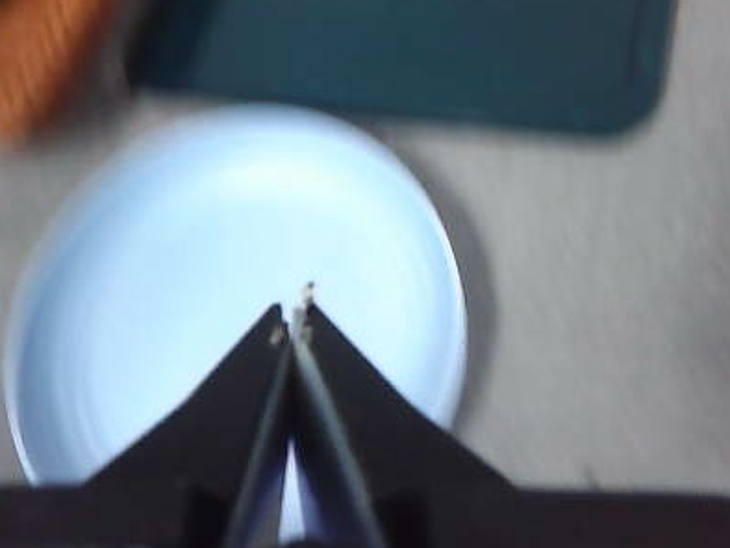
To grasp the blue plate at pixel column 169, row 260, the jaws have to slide left.
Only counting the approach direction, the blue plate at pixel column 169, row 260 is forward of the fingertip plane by 25 cm.
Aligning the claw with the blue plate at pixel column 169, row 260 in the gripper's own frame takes 6 cm to the left and 11 cm down.
